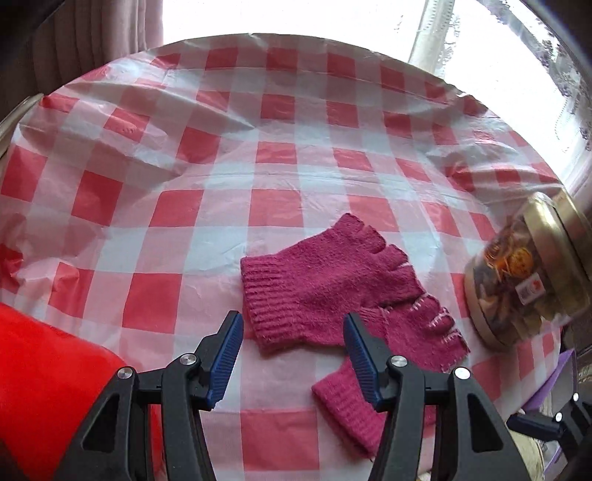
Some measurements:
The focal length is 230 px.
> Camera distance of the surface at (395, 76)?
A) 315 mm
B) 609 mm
A) 315 mm
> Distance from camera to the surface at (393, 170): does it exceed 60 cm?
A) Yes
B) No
B) No
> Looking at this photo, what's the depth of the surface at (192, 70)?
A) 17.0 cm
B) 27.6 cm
B) 27.6 cm
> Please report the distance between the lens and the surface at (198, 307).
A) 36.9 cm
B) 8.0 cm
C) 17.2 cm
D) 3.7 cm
C) 17.2 cm
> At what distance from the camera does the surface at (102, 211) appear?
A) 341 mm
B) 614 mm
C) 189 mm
C) 189 mm
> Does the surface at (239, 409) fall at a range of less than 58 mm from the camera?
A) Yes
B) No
B) No
